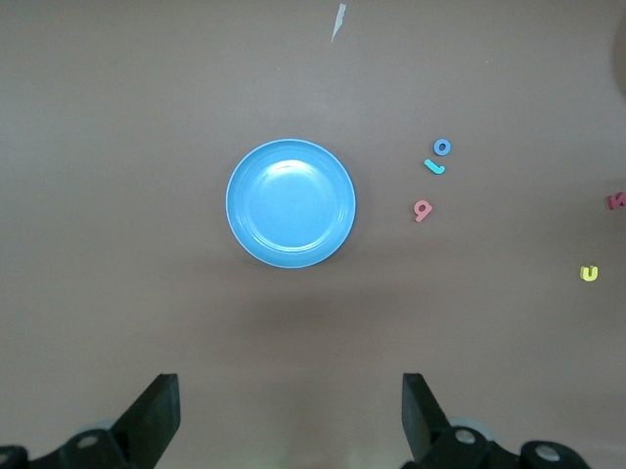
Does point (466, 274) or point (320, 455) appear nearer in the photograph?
point (466, 274)

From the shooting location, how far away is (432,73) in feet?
1.853

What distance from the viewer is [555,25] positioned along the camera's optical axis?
553 millimetres

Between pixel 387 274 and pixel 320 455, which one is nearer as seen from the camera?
pixel 387 274

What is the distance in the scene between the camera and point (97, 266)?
2.037ft

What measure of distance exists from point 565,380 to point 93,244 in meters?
0.836

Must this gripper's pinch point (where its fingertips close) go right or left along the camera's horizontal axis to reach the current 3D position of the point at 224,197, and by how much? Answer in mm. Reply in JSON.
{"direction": "left", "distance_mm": 135}

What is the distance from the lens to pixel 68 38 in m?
0.557

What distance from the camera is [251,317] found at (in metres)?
0.635

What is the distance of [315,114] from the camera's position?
577 mm

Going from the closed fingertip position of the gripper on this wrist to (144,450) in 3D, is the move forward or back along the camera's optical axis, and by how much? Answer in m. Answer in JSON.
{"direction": "back", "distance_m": 0.043}

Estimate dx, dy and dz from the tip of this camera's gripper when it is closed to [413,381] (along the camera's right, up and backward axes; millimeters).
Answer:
(47, 9, 22)

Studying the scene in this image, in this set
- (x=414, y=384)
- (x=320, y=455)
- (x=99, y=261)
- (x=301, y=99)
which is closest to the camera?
(x=414, y=384)

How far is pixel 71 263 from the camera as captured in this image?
0.620 meters

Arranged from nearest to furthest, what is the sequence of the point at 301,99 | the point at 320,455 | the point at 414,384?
1. the point at 414,384
2. the point at 301,99
3. the point at 320,455

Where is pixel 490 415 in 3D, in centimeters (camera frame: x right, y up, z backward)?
(31.0, -31.5, -66.8)

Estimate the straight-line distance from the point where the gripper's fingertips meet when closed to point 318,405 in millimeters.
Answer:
550

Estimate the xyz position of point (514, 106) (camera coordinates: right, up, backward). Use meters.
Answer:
(0.304, 0.203, -0.574)

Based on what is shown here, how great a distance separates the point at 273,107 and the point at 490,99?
1.084 feet

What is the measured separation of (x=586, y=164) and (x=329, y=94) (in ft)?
1.374

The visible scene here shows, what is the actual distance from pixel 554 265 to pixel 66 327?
2.709 feet

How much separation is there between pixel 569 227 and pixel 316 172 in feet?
1.375

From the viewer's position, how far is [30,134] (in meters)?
0.583

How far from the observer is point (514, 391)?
659 millimetres

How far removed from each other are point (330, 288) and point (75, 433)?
532 mm

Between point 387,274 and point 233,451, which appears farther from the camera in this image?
point 233,451

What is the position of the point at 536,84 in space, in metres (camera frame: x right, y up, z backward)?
(0.333, 0.234, -0.568)
